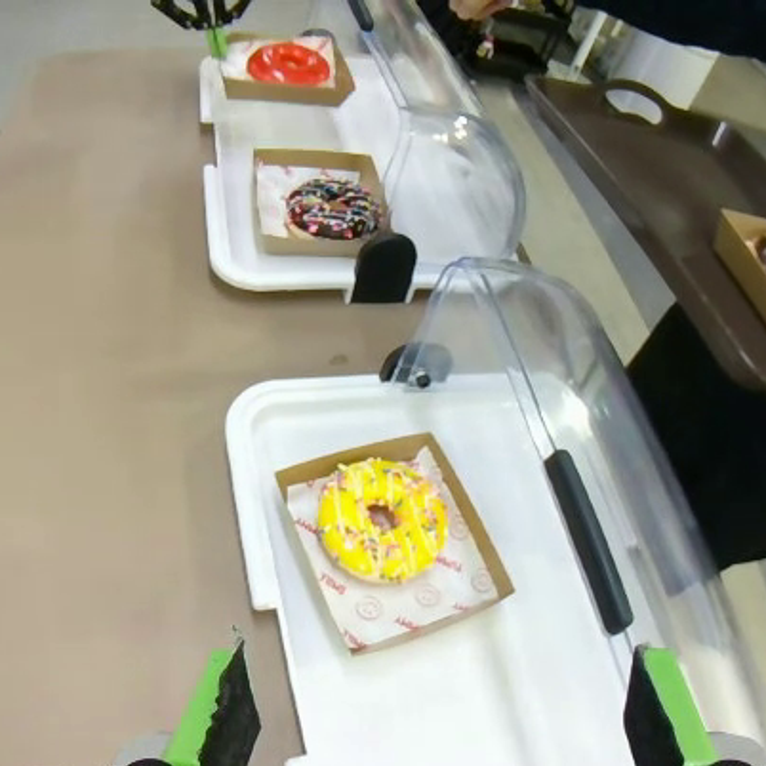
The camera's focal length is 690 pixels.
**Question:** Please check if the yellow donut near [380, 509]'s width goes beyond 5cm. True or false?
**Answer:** true

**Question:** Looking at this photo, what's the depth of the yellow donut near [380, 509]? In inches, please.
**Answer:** about 19.1in

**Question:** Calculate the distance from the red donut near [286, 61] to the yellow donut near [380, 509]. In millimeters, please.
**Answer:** about 522mm

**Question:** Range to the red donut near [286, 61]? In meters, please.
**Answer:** about 0.656m

